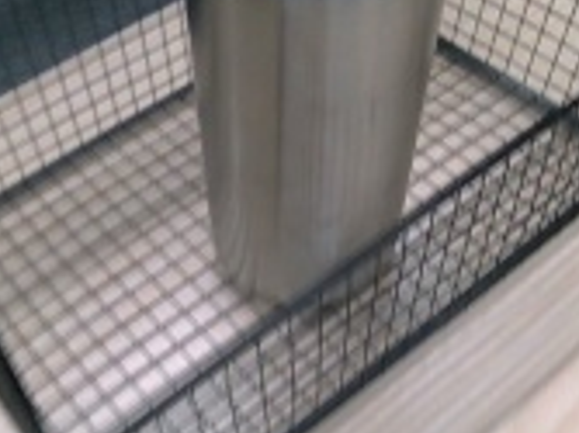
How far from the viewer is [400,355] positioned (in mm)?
336

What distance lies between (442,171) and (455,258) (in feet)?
0.233

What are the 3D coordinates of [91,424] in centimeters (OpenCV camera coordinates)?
(-8.6, 9.0, 31.5)

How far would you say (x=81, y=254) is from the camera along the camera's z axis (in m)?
0.377

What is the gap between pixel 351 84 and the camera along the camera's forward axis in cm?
24.1

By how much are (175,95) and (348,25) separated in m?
0.237

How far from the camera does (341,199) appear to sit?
0.908 ft

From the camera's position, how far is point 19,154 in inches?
16.71

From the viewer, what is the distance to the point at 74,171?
0.415 metres

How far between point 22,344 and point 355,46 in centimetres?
21.3

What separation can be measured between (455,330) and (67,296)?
0.185 m

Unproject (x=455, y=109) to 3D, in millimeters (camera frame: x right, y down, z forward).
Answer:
(93, -60, 444)

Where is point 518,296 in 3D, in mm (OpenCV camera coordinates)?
(106, 38, 358)

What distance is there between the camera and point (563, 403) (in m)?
0.322

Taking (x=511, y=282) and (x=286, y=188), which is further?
(x=511, y=282)

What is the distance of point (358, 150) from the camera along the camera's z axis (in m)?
0.263

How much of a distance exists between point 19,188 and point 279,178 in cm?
19.6

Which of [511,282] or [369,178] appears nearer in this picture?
[369,178]

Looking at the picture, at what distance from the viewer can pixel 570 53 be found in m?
0.477

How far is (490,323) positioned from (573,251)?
6.1 cm
